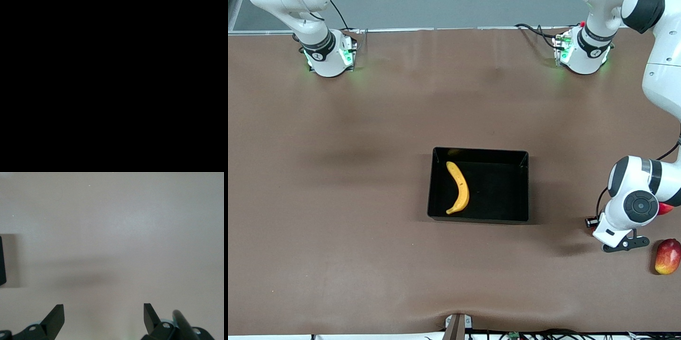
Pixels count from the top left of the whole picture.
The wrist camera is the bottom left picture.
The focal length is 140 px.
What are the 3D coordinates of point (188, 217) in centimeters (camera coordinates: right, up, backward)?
(33.0, 17.2, -58.7)

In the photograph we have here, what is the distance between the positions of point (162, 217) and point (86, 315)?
573 mm

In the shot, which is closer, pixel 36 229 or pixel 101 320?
pixel 36 229

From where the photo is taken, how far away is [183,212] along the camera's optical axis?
0.585 meters

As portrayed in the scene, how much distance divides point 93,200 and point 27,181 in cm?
29.6

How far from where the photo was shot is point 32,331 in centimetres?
10.0

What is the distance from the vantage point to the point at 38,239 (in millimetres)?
609

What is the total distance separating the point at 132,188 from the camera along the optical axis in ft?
1.886

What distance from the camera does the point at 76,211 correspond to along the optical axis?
0.591 metres

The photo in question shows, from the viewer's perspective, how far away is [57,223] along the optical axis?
598mm

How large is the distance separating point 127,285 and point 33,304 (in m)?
0.462

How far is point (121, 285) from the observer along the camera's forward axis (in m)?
0.632

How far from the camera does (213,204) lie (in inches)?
22.77

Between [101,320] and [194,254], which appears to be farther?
[101,320]

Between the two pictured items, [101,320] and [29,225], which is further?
[101,320]

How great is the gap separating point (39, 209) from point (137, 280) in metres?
0.544

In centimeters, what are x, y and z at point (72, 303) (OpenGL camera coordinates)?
(-19.1, -22.3, -64.7)
